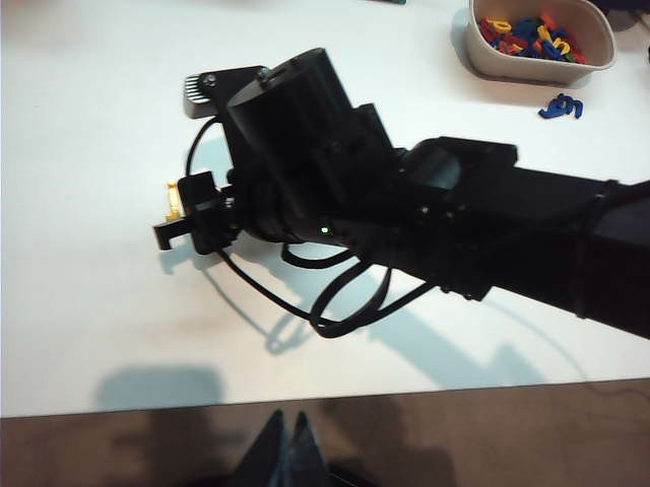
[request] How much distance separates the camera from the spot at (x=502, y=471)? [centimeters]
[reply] The camera is 111.2 cm from the spot at (x=502, y=471).
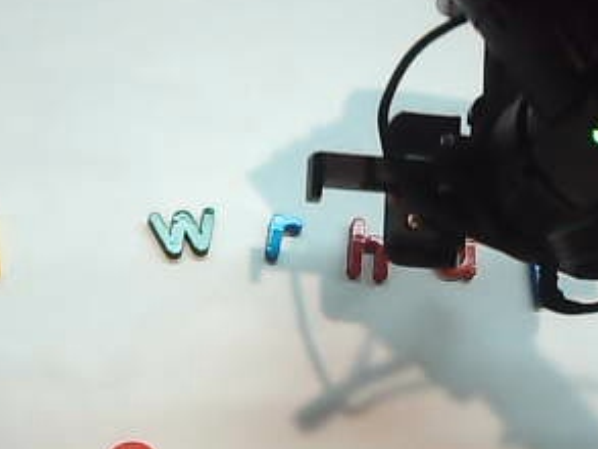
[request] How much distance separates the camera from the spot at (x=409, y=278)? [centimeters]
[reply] The camera is 47.2 cm from the spot at (x=409, y=278).
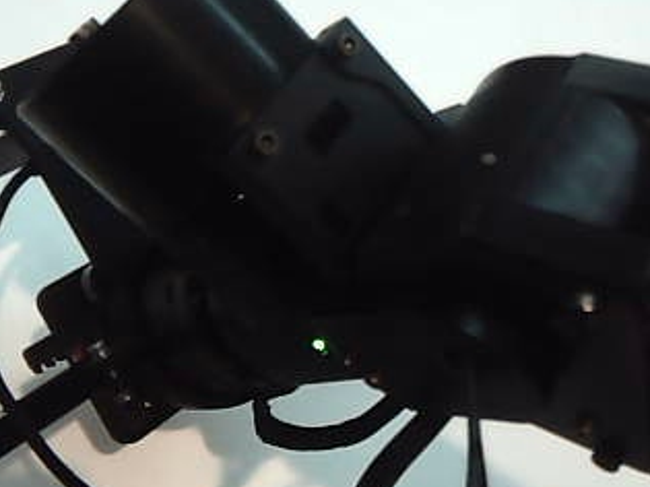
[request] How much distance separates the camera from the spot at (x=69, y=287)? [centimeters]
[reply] The camera is 30.7 cm from the spot at (x=69, y=287).
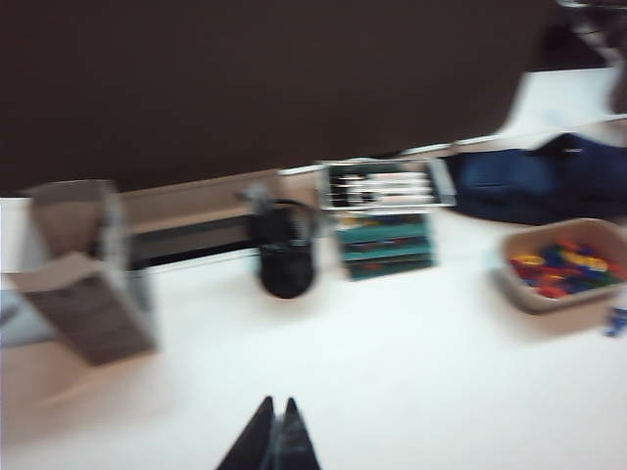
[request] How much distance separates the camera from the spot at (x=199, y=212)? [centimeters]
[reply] The camera is 69.5 cm from the spot at (x=199, y=212).
